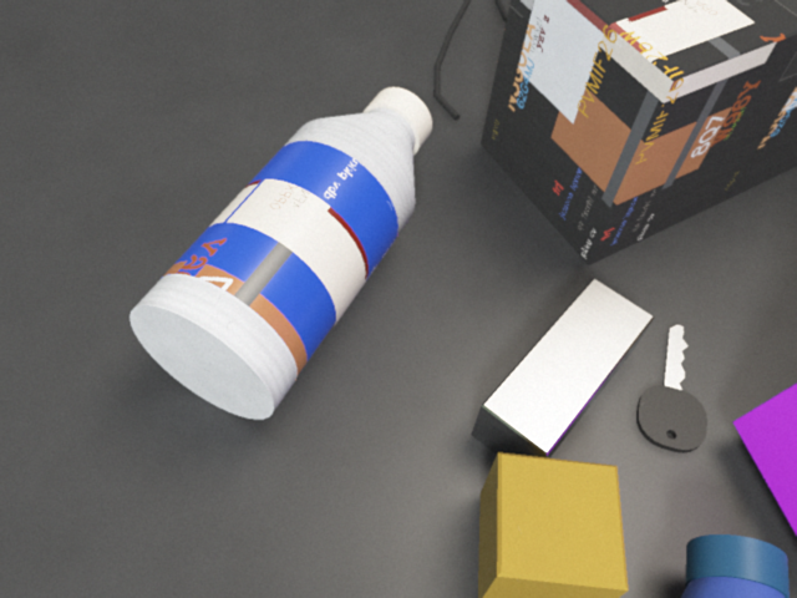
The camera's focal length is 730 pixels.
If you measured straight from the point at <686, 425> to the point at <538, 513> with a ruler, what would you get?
9cm
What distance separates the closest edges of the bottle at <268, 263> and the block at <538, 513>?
7cm
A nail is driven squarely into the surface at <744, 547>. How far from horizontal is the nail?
75°
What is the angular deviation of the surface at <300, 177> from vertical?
85°
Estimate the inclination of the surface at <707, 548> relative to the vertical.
34°
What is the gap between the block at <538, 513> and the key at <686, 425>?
4cm
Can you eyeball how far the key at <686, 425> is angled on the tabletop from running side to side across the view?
73°
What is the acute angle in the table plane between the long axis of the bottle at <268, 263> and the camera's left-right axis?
62°
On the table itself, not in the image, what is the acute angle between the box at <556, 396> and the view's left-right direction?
50°
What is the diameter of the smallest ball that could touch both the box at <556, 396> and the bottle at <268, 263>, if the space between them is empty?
6cm
